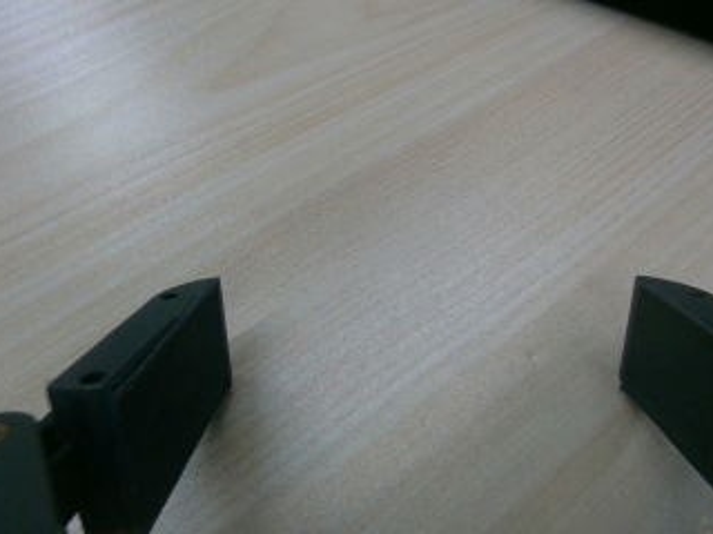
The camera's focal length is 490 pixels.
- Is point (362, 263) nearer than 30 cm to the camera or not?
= yes
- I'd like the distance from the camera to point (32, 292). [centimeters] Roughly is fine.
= 12
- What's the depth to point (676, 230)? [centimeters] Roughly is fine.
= 12
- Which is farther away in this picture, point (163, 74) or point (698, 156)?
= point (163, 74)
